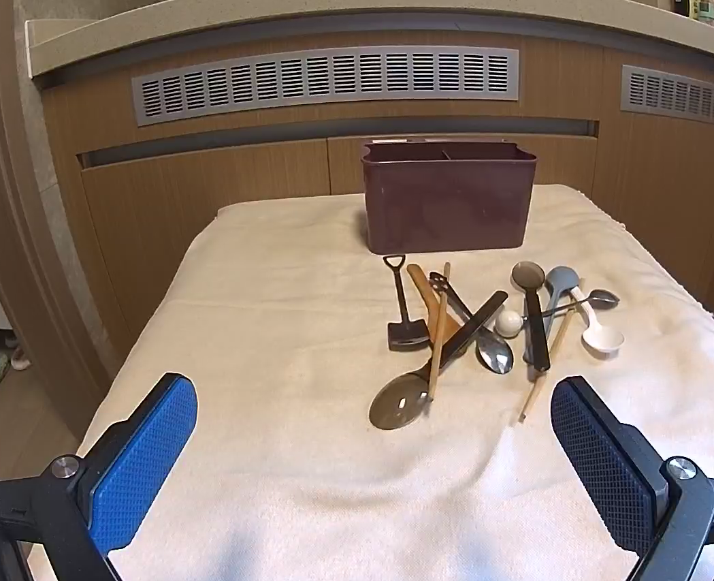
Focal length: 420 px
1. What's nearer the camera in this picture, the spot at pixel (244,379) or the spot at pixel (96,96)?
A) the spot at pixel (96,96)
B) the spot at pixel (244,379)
B) the spot at pixel (244,379)
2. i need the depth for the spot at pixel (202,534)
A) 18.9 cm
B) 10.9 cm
A) 18.9 cm
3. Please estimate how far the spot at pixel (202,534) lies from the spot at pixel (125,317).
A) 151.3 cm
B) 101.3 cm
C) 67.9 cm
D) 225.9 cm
C) 67.9 cm
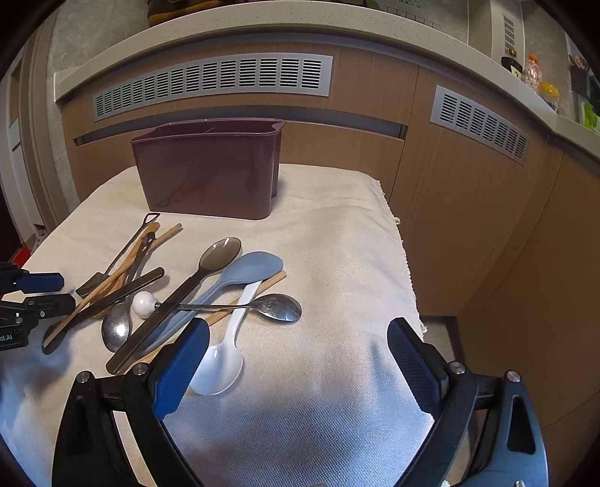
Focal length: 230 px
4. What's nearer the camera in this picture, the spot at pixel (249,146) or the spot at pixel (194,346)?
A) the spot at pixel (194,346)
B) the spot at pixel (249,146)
A) the spot at pixel (194,346)
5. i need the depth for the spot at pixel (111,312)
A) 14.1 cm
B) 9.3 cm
A) 14.1 cm
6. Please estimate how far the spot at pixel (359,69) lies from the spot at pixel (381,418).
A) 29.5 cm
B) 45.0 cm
B) 45.0 cm
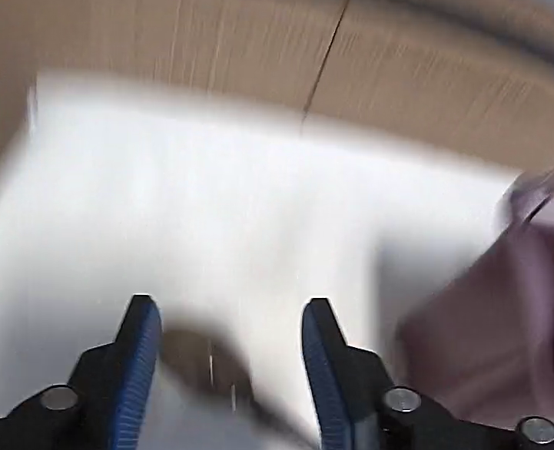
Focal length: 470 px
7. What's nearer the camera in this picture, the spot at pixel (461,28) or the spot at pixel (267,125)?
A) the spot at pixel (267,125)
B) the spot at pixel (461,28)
B) the spot at pixel (461,28)
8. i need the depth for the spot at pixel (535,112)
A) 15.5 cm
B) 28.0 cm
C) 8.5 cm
B) 28.0 cm
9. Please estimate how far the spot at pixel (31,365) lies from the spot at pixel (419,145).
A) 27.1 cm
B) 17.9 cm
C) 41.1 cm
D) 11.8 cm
A) 27.1 cm
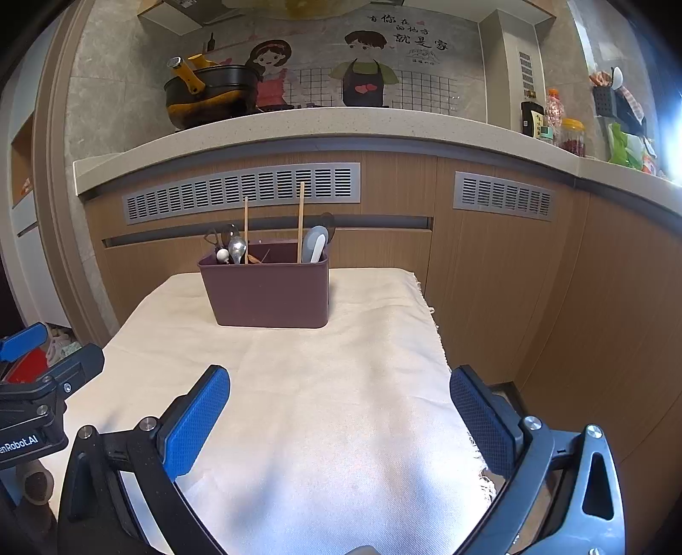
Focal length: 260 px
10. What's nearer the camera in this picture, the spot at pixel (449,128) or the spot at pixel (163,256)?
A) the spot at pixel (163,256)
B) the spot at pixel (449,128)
B) the spot at pixel (449,128)
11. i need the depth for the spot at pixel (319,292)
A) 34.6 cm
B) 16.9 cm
A) 34.6 cm
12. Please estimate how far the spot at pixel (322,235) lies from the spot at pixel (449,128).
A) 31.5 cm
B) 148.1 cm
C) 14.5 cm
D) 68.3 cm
A) 31.5 cm
